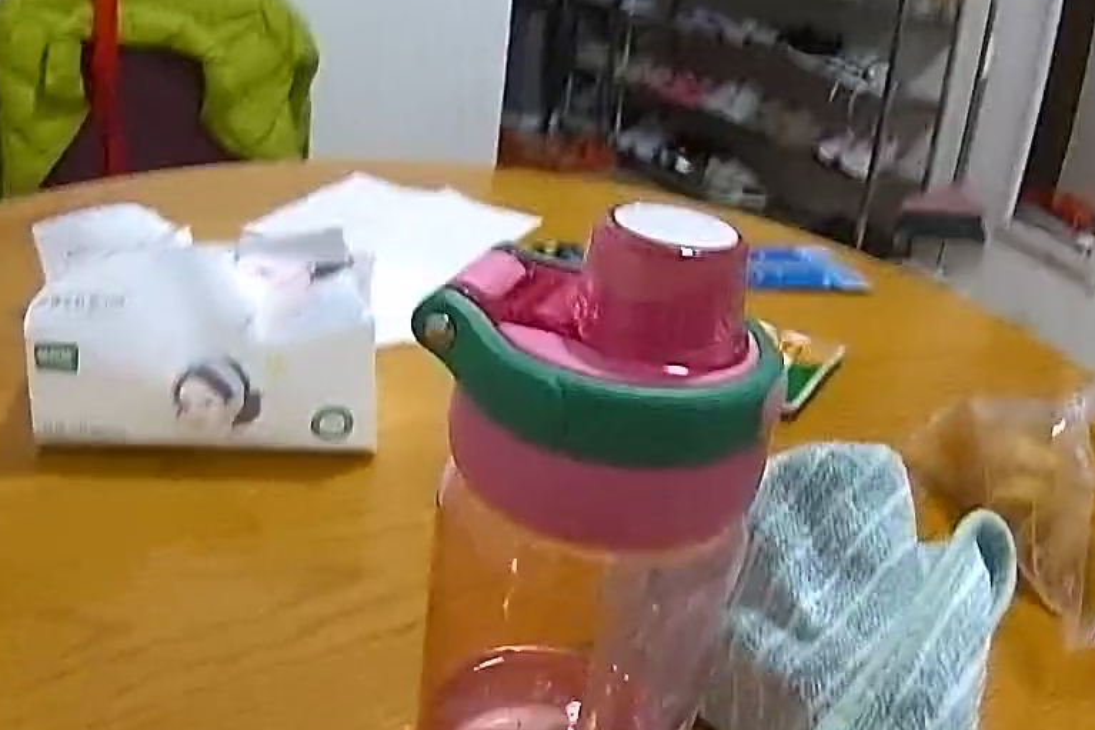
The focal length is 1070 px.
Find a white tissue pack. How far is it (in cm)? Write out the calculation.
Location: (157, 336)
Edge pixels: (23, 323), (376, 331)
Span in the image = √((376 − 23)² + (331 − 323)²) = 353 px
Actual span ≈ 15.0 cm
Distance = focal length × actual span / span in the image = 1070 × 15.0 / 353 = 45.5 cm
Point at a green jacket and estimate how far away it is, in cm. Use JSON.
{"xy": [197, 0], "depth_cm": 137.4}
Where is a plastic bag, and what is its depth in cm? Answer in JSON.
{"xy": [1094, 547], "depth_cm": 38.7}
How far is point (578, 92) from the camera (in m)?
3.626
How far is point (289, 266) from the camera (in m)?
0.452
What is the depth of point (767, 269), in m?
0.713
